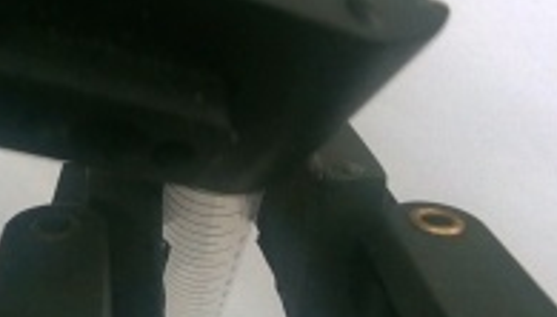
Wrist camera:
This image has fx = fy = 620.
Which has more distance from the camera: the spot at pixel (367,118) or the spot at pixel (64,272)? The spot at pixel (367,118) is further away.
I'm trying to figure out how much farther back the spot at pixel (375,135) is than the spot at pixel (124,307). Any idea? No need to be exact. The spot at pixel (375,135) sits 14 cm further back.
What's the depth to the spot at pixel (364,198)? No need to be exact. It's about 8 cm away.
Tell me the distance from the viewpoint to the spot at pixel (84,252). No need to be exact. Depth: 7 cm.
